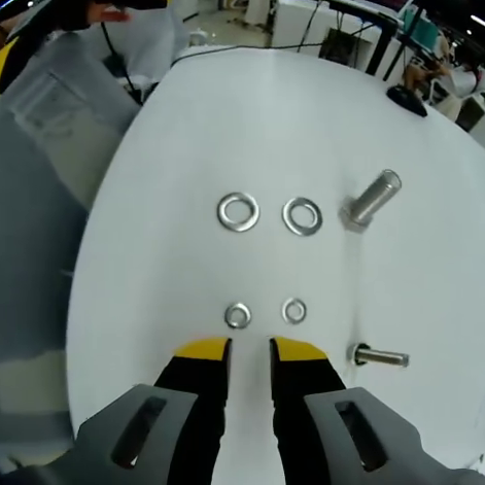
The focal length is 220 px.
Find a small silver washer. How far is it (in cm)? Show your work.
Position in the image: (296, 202)
Edge pixels: (287, 202), (316, 231)
Size in the image = sqrt((316 - 287)^2 + (231 - 202)^2) = 41 px
Real size ≈ 3.5 cm
Distance = focal length * real size / size in the image = 220 * 3.5 / 41 = 18.8 cm
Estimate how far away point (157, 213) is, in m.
0.18
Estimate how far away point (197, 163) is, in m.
0.20
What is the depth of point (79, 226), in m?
0.18
